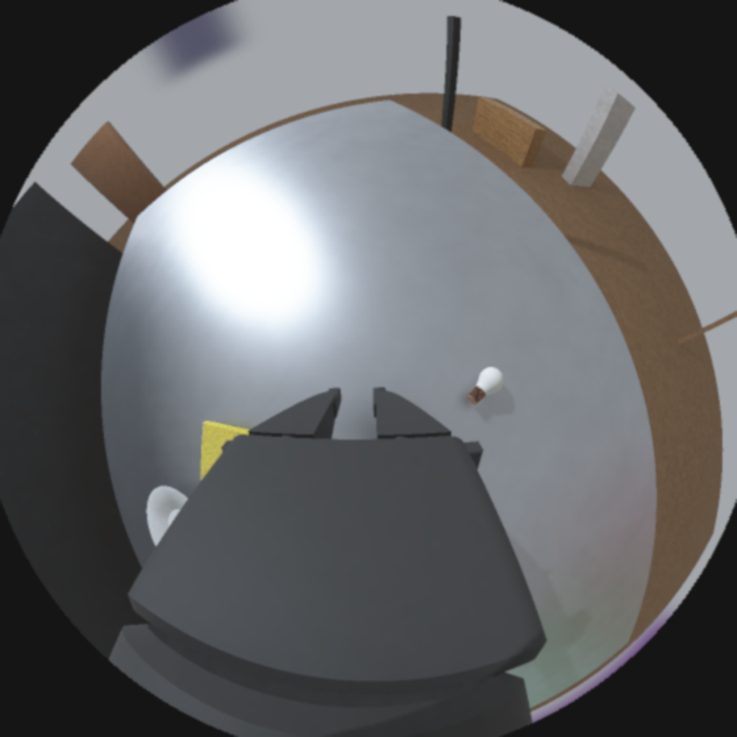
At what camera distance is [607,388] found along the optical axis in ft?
0.60

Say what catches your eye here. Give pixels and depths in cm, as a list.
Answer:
- bulb (486, 384): 18.4 cm

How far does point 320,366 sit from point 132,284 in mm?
465

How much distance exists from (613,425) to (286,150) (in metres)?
0.70

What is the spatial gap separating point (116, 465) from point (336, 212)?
521mm

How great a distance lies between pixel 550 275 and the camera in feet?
0.72

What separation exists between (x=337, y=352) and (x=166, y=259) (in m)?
0.38

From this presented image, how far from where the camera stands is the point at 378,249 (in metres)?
0.24

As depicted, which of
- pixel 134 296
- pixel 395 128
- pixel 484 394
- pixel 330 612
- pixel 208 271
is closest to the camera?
pixel 330 612

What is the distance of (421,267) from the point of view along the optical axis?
0.23 metres

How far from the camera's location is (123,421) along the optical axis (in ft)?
0.77

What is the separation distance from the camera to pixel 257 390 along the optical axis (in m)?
0.22

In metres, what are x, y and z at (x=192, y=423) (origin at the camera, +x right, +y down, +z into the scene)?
(-0.200, 0.062, 0.222)

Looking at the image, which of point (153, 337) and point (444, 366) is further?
point (153, 337)

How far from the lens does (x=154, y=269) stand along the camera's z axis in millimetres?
295

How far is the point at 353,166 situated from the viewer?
0.29 meters

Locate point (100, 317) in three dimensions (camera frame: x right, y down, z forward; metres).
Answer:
(-0.748, -0.141, 0.367)
